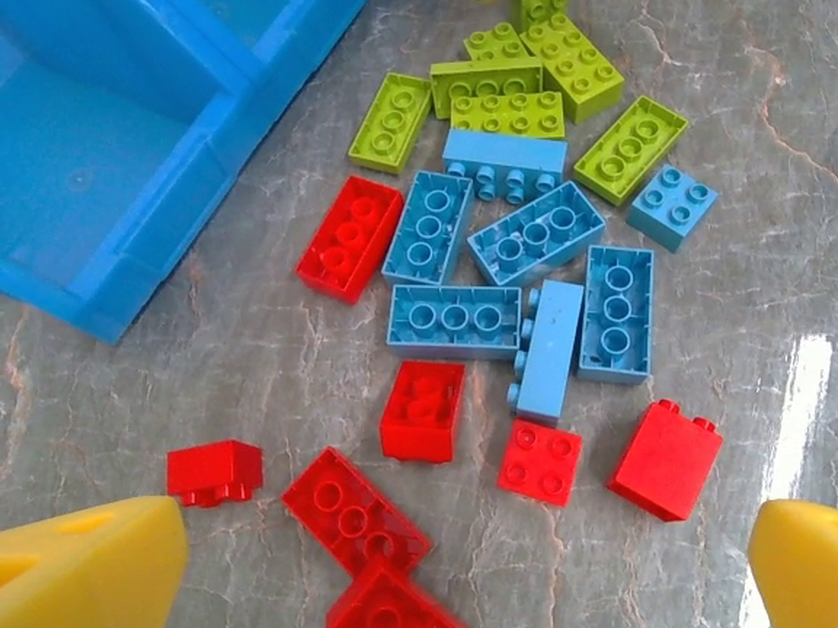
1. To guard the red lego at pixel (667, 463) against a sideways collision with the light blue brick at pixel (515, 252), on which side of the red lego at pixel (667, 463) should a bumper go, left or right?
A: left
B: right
A
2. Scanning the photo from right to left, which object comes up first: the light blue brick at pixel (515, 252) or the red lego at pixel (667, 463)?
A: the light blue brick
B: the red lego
B
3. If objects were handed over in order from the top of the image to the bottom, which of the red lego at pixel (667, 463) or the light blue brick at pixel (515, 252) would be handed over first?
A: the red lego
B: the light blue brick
B
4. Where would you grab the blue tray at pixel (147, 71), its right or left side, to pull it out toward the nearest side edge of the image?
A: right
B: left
B
